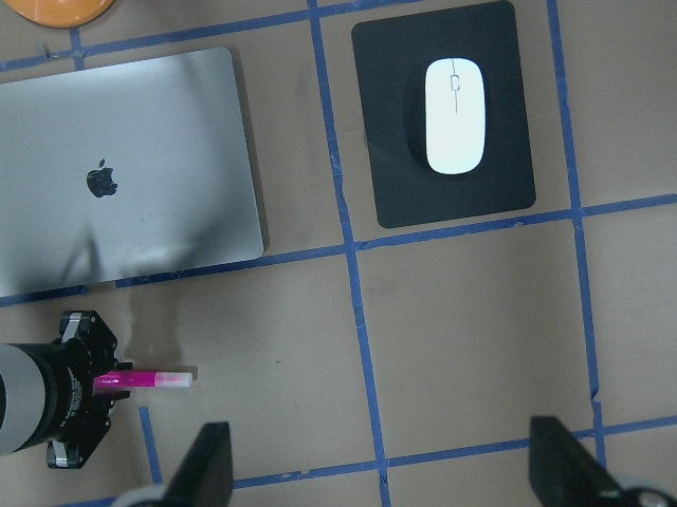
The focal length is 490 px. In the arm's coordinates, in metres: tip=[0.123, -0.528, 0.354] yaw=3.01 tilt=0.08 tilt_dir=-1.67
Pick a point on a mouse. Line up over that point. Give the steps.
Mouse: pixel (455, 83)
Where the gripper would land: (356, 301)
Gap right in the picture ≈ 0.097 m
Gap up in the picture ≈ 0.212 m
Picture right, in the arm's axes = (cos(yaw), sin(yaw)) = (cos(3.01), sin(3.01)) = (-0.991, 0.131)
Picture up, in the arm's axes = (-sin(yaw), cos(yaw)) = (-0.131, -0.991)
Move = gap right * picture right + gap up * picture up = 0.097 * (-0.991, 0.131) + 0.212 * (-0.131, -0.991) = (-0.124, -0.197) m
New position = tip + move = (0.123, -0.528) + (-0.124, -0.197) = (-0.001, -0.725) m
Length of the move = sqrt((-0.124)^2 + (-0.197)^2) = 0.233 m
Lined up before moving (within 0.02 m)? 0.233 >= 0.02, so no
